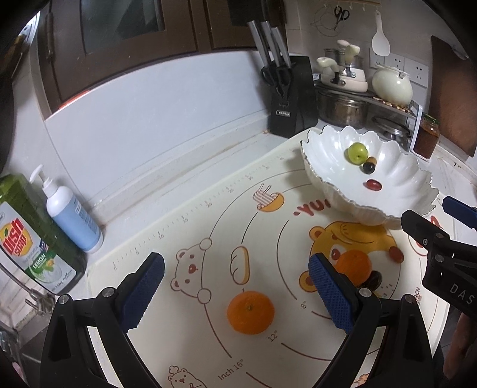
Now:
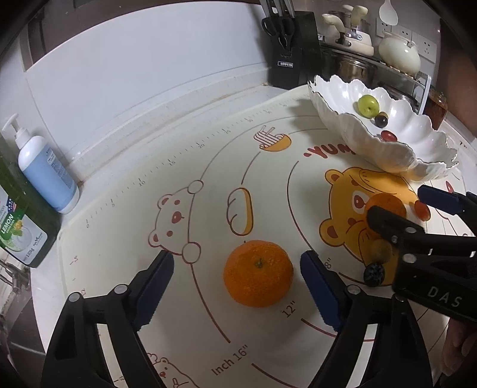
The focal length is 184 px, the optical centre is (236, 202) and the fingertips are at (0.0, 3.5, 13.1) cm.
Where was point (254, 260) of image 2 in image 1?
[246, 306]
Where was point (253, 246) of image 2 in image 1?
[246, 295]
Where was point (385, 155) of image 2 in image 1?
[360, 215]
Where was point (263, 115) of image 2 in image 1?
[262, 171]
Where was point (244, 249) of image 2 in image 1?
[240, 297]
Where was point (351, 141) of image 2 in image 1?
[332, 201]
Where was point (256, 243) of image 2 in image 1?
[249, 294]
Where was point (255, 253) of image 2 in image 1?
[248, 301]
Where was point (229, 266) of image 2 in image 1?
[230, 307]
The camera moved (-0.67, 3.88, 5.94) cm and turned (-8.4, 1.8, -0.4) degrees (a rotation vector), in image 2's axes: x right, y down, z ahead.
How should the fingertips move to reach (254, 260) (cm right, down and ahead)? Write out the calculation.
In image 1: (246, 306)
Lens distortion: too large to triangulate
Depth by eye: about 10.7 cm
Right of the camera = (x - centre x) * depth / focal length = (254 - 236) * 10.7 / 184 = 1.0 cm
Down from the camera = (y - centre y) * depth / focal length = (260 - 202) * 10.7 / 184 = 3.4 cm
From the fingertips = (right, down, depth) - fingertips = (1.0, 3.4, 10.7) - (0.0, 3.5, 13.1) = (1.0, -0.1, -2.4) cm
If I closed now, would that point be between the fingertips? yes
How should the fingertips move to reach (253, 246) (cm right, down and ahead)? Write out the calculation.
In image 1: (246, 295)
Lens distortion: too large to triangulate
Depth by eye: about 11.7 cm
Right of the camera = (x - centre x) * depth / focal length = (253 - 236) * 11.7 / 184 = 1.1 cm
Down from the camera = (y - centre y) * depth / focal length = (246 - 202) * 11.7 / 184 = 2.8 cm
From the fingertips = (right, down, depth) - fingertips = (1.1, 2.8, 11.7) - (0.0, 3.5, 13.1) = (1.1, -0.7, -1.4) cm
If I closed now, would that point be between the fingertips? maybe
